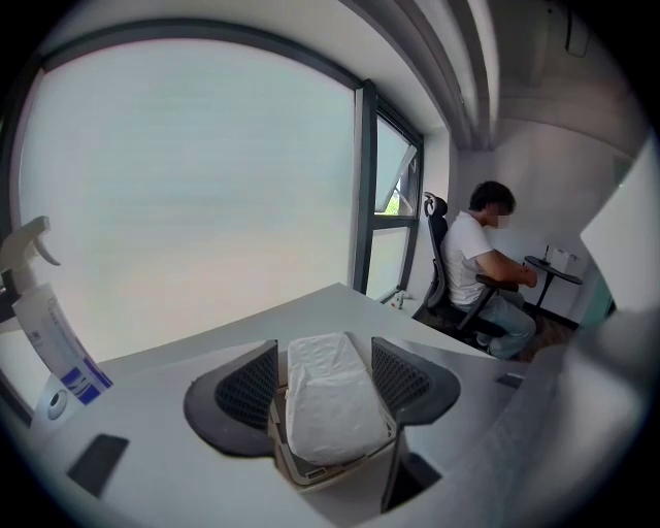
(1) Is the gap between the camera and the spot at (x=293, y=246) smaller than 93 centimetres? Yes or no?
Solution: Yes.
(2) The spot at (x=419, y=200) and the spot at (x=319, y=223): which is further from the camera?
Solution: My answer is the spot at (x=419, y=200).
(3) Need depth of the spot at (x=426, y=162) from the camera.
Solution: 120.6 centimetres from the camera.
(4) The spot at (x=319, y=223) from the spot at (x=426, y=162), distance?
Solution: 133.9 centimetres or so.
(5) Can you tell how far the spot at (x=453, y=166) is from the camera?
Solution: Roughly 118.9 centimetres.
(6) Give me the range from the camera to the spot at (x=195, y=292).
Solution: Somewhere near 47.0 centimetres.
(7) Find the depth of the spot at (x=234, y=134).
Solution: Approximately 41.1 centimetres.
